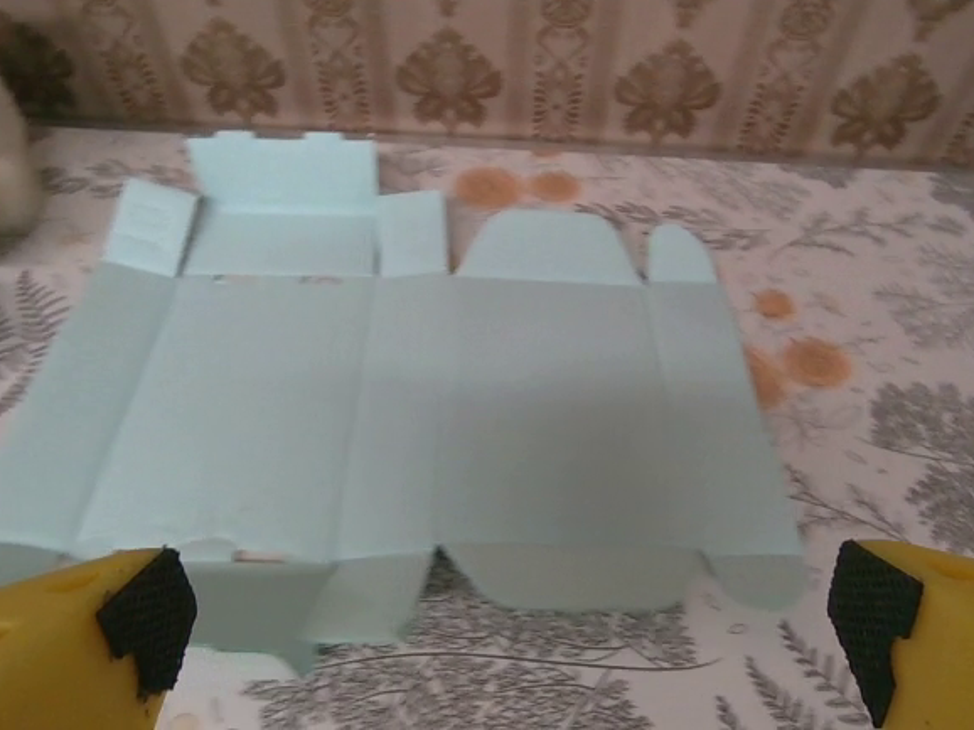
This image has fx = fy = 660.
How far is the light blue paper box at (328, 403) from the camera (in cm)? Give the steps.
Real size: about 34.0 cm
Edge pixels: (55, 342), (787, 506)
Size in the image = sqrt((787 - 55)^2 + (506 - 342)^2) = 750 px
Depth = focal length * real size / size in the image = 660 * 34.0 / 750 = 29.9 cm
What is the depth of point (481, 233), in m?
0.369
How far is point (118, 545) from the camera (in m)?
0.250
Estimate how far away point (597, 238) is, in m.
0.368
